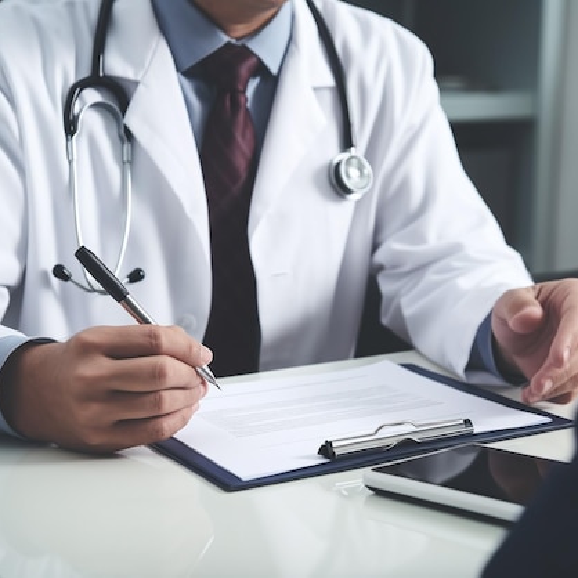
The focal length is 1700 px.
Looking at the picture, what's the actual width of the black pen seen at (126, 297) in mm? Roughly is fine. 10 mm
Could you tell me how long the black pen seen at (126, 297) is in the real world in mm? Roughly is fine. 140 mm
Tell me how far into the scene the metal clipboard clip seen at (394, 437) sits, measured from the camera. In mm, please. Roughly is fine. 1108 mm
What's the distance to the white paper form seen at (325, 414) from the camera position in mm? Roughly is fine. 1181 mm
